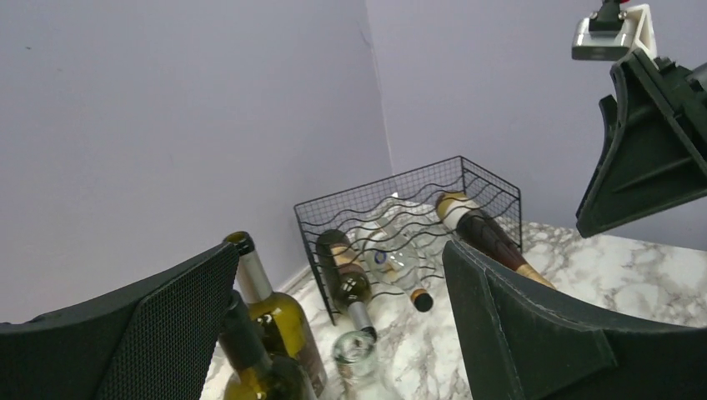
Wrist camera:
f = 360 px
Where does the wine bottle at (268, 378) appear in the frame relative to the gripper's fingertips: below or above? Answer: below
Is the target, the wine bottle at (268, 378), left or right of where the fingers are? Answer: left
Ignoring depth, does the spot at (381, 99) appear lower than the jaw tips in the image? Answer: no
